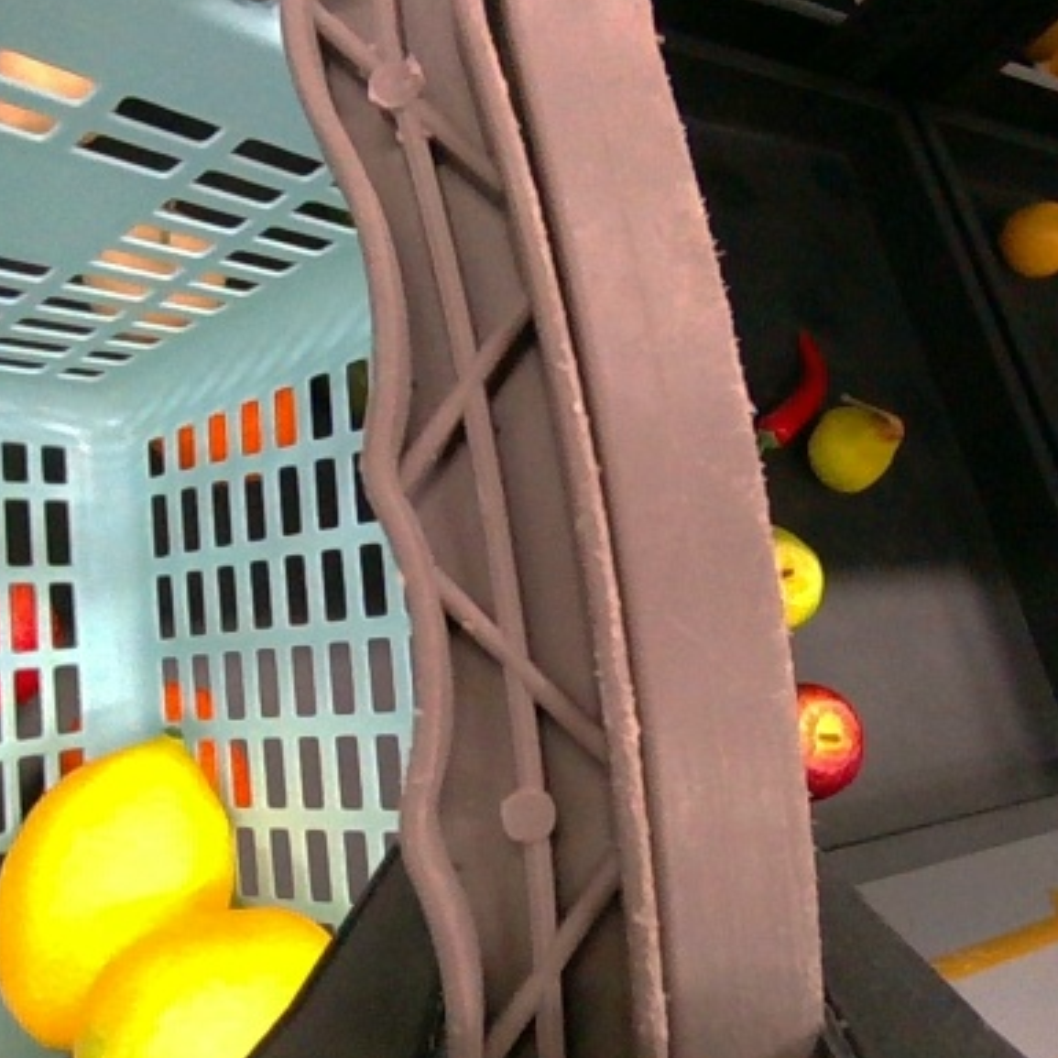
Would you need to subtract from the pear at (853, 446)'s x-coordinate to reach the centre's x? Yes.
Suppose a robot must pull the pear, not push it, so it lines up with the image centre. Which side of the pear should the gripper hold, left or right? Left.
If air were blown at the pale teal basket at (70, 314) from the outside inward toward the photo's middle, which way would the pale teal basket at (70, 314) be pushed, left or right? Right.
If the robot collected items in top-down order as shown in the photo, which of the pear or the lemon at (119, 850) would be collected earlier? The pear.
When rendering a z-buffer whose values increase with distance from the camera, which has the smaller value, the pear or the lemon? The lemon.
